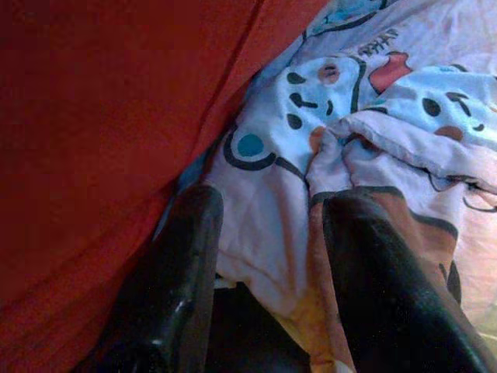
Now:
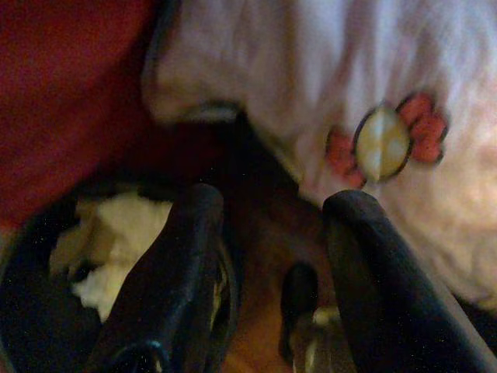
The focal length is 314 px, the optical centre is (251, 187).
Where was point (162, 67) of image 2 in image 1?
hidden
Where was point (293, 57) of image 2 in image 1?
[290, 251]
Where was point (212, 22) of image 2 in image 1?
[222, 220]
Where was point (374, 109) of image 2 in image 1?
hidden
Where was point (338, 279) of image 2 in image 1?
on the gripper
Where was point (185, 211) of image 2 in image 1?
on the gripper
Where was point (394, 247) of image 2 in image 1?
on the gripper
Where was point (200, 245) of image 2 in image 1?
on the gripper
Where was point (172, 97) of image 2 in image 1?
hidden
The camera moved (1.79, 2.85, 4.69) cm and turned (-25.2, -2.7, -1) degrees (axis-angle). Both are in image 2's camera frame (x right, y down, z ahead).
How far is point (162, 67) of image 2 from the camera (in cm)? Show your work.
Same point in image 1: hidden, so can't triangulate
Estimated depth ~ 27.4 cm
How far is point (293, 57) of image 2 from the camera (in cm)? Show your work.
Same point in image 1: (290, 251)
Lens distortion: small
Corrected for the turn = (290, 251) rotated by (25.2, 2.7, 1) degrees = (306, 111)
Parallax in y = 111 - 57 = 54 px
Pixels from centre = 111 - 187 = -76 px
Depth = (focal length * move down - pixels from centre * move ahead) / parallax = (314 * 2.85 - (-76) * 4.69) / 54 = (894.9 - (-356.44)) / 54 = 1251.34 / 54 = 23.2 cm
